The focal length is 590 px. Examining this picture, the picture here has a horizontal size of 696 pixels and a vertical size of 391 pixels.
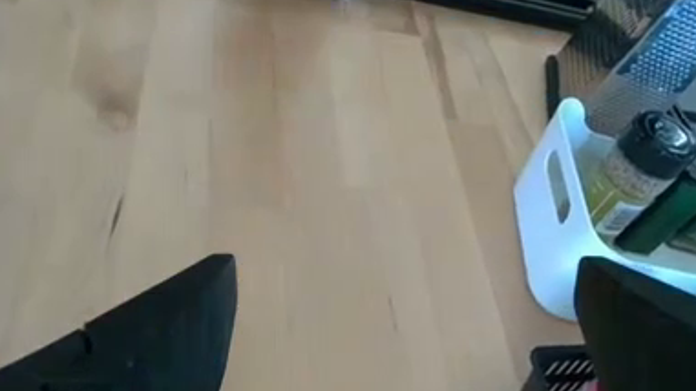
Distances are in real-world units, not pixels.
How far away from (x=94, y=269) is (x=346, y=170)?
0.580 ft

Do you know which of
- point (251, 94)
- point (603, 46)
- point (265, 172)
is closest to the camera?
point (265, 172)

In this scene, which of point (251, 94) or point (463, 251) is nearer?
point (463, 251)

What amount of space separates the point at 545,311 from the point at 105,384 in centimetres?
37.4

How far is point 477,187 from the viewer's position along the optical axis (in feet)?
1.48

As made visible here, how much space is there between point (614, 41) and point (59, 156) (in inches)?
16.50

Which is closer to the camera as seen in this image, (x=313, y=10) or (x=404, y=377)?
(x=404, y=377)

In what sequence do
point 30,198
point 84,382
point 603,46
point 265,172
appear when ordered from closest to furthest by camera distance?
point 84,382 → point 30,198 → point 265,172 → point 603,46

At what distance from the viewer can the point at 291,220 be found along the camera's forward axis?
0.38 meters

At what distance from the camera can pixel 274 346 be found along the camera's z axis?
327 millimetres

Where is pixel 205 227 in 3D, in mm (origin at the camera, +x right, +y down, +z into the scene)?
(-86, 19, 360)

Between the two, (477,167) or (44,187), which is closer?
(44,187)

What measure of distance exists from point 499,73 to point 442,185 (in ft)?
0.55

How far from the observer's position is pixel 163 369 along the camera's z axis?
7.6 centimetres

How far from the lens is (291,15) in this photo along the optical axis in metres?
0.51

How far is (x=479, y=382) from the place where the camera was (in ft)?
1.15

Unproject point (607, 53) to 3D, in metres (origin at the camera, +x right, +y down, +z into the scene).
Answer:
(0.213, -0.116, 0.479)

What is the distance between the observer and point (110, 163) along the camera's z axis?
368 mm

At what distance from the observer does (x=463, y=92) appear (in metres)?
0.52

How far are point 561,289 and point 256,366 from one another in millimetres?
197

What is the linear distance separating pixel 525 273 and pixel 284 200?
0.570ft

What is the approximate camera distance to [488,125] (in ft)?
1.64

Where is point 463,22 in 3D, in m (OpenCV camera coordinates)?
(0.115, -0.172, 0.586)
